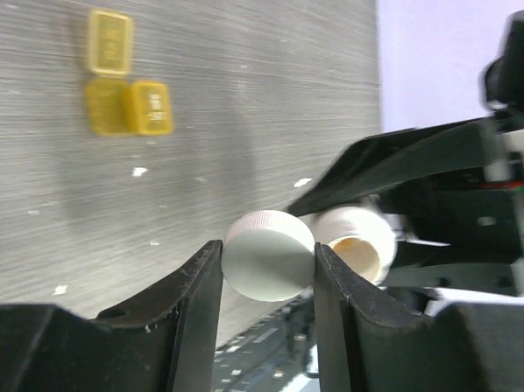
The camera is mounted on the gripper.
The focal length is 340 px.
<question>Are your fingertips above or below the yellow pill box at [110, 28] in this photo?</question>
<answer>Below.</answer>
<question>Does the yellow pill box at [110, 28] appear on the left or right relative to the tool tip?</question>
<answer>Left.</answer>
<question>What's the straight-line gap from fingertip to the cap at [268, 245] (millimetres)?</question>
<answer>17 mm.</answer>
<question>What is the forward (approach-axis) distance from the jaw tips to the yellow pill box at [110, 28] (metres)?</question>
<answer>0.162 m.</answer>
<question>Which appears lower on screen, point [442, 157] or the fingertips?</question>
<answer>The fingertips.</answer>
